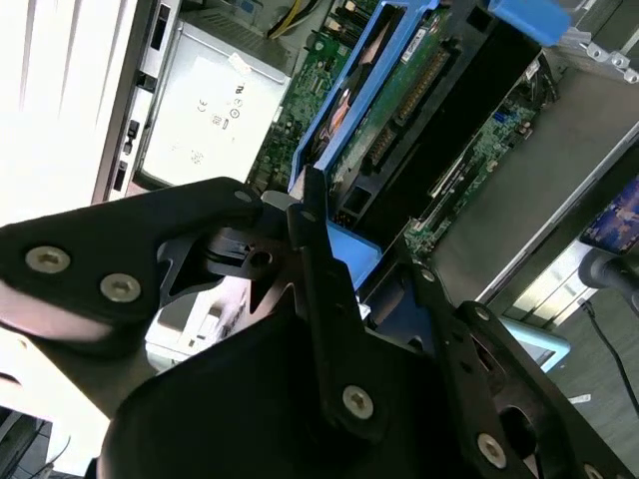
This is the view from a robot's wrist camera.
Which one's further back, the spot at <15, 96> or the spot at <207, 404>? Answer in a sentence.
The more distant is the spot at <15, 96>.
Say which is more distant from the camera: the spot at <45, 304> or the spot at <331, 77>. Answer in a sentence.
The farther one is the spot at <331, 77>.
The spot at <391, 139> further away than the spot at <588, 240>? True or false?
False.
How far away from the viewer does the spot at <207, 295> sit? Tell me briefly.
56.0 cm, roughly.
